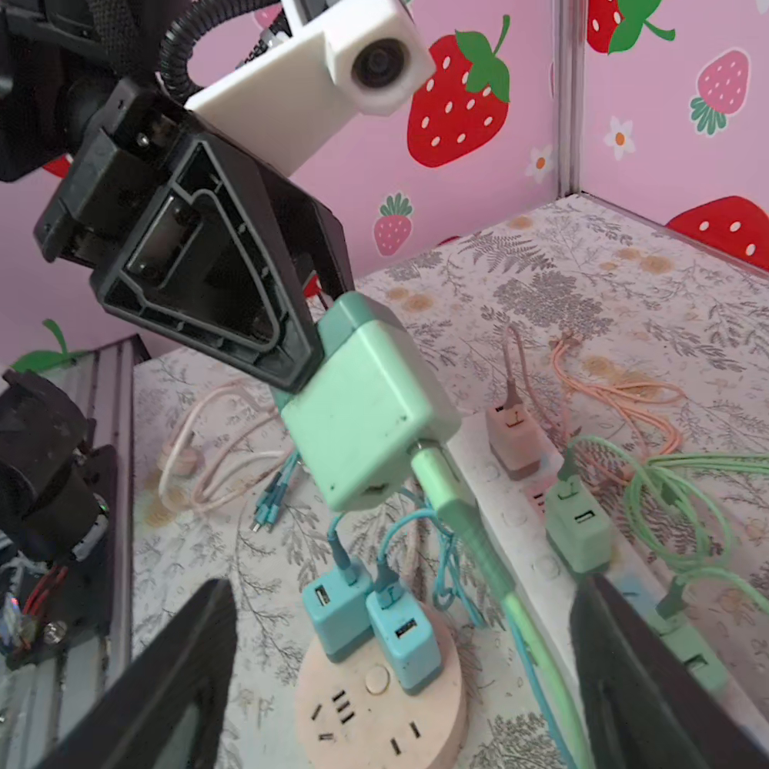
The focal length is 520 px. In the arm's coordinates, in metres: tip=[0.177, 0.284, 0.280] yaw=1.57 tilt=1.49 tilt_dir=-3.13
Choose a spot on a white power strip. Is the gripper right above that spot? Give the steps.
White power strip: at (508, 496)
Spot straight below the gripper: below the picture
Error right in the picture ≈ 0.052 m
Error up in the picture ≈ 0.211 m
Picture right, in the arm's axes = (cos(yaw), sin(yaw)) = (cos(1.57), sin(1.57)) = (0.001, 1.000)
Picture up, in the arm's axes = (-sin(yaw), cos(yaw)) = (-1.000, 0.001)
Move = error right × picture right + error up × picture up = 0.052 × (0.001, 1.000) + 0.211 × (-1.000, 0.001) = (-0.211, 0.052) m
New position = tip + move = (0.177, 0.284) + (-0.211, 0.052) = (-0.034, 0.336) m
Length of the move = √((-0.211)² + 0.052²) = 0.217 m
Lined up (within 0.02 m)? 0.217 ≥ 0.02, so no
